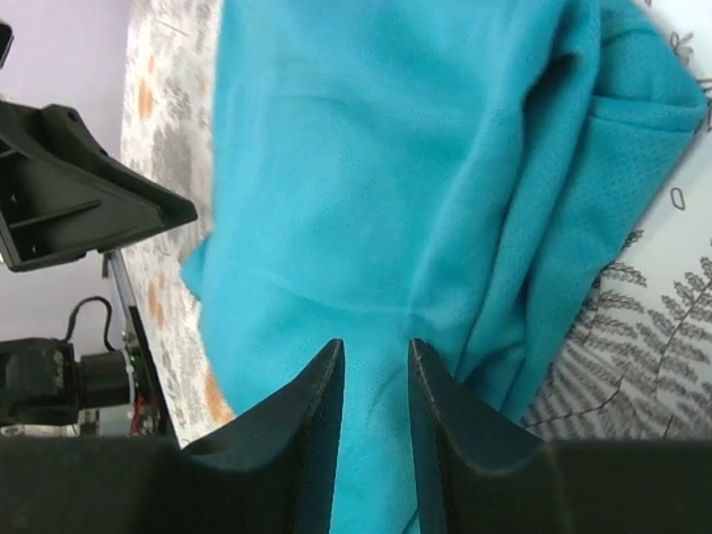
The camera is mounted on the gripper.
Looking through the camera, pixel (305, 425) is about 8 cm away.
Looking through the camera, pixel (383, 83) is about 15 cm away.
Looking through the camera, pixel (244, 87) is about 24 cm away.
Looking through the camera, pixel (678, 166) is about 11 cm away.
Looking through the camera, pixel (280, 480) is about 6 cm away.
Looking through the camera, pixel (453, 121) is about 13 cm away.
